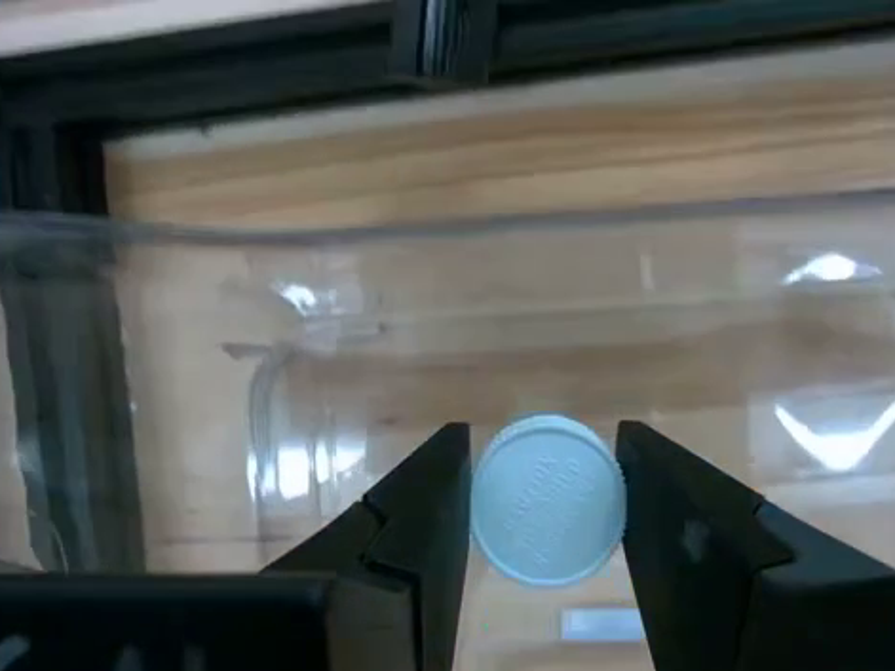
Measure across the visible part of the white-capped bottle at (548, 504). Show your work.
True size: about 2.6 cm
Opposite edges: (548, 415), (548, 584)
Apparent size = 584 - 415 = 169 px
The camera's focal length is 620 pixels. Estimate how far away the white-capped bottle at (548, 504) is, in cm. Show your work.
Distance from the camera = focal length * true size / apparent size = 620 * 2.6 / 169 = 9.5 cm
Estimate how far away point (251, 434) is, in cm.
18.2
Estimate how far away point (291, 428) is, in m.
0.182
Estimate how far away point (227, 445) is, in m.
0.182
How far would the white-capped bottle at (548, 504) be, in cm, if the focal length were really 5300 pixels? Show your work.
Distance from the camera = focal length * true size / apparent size = 5300 * 2.6 / 169 = 81.5 cm
